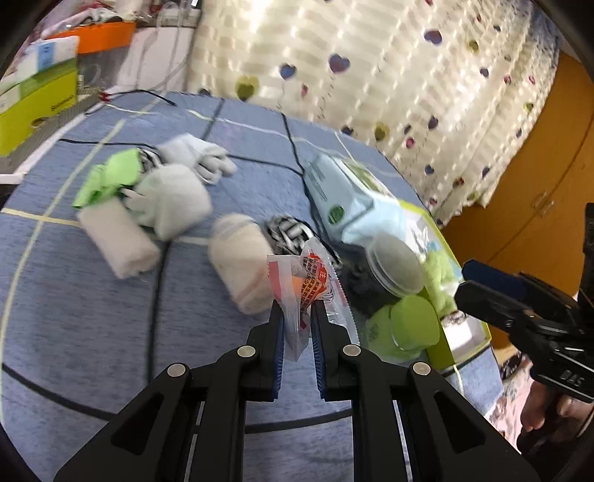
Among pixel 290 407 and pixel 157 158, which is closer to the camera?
pixel 290 407

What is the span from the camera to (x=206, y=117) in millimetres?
369

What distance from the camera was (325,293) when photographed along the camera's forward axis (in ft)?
0.429

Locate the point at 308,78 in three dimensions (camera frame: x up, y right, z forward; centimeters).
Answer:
(48.8, 3.7, 51.8)

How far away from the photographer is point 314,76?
0.522 metres

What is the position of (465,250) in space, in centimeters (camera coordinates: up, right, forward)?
(-0.7, 84.7, 90.8)

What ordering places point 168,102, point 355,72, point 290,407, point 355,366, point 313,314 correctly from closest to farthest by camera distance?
point 355,366 → point 313,314 → point 290,407 → point 168,102 → point 355,72

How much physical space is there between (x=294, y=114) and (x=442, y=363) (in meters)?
0.671

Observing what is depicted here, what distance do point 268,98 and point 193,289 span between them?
54.9 centimetres

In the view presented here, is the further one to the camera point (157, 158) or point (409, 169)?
point (409, 169)

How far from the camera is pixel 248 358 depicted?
7.5 centimetres

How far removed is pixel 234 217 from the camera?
0.180 meters

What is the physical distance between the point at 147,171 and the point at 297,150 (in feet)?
0.942

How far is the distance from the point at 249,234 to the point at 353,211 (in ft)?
0.419

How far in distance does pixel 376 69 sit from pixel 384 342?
694mm

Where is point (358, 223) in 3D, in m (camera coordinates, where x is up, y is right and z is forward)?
(0.027, 0.068, 0.237)

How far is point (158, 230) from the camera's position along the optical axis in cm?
16.6

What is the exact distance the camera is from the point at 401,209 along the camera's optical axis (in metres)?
0.264

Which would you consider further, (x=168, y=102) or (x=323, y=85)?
(x=323, y=85)

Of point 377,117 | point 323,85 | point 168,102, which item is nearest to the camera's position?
point 168,102

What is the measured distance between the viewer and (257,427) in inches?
4.73

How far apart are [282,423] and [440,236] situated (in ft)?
1.331

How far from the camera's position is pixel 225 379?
63 mm
